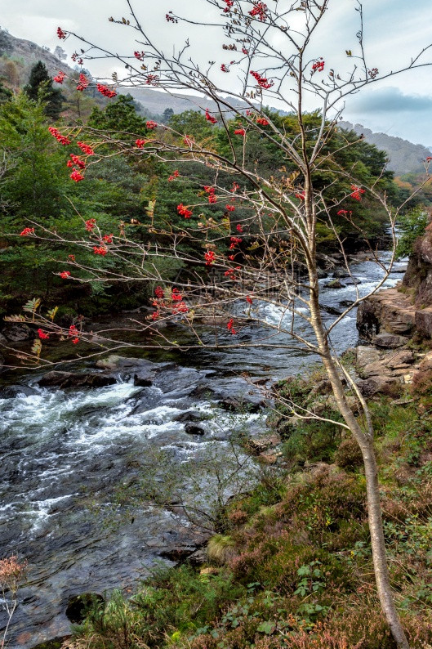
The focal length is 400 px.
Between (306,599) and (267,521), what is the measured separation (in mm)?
1731

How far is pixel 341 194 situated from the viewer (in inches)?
1364

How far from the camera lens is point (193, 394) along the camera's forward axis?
40.7 feet

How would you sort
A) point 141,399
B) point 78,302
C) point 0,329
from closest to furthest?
1. point 141,399
2. point 0,329
3. point 78,302

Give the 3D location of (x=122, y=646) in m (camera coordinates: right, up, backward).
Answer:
(-1.00, -3.42, -4.61)

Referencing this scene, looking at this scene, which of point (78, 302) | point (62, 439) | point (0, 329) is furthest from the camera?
point (78, 302)

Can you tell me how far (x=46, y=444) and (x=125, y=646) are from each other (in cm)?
645

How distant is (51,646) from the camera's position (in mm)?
5314

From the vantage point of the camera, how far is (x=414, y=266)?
15.2m

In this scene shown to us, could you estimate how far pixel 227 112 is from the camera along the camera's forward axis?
2581mm

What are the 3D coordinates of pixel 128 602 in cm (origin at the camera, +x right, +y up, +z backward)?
(-109, -347, -537)

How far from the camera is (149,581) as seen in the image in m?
5.64

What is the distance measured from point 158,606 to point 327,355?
4.13 m

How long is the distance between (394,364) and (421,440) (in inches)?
169

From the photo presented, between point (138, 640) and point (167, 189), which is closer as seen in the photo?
point (138, 640)

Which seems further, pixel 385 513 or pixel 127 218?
pixel 127 218

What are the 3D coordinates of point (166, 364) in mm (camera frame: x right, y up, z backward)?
(-1814, -1428, -14885)

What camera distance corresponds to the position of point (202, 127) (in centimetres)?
4116

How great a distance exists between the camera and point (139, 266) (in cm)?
292

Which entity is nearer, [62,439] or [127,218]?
[62,439]

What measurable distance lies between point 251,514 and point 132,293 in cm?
1685

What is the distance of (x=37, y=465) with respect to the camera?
9350mm

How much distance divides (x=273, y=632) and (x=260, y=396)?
7.81 m
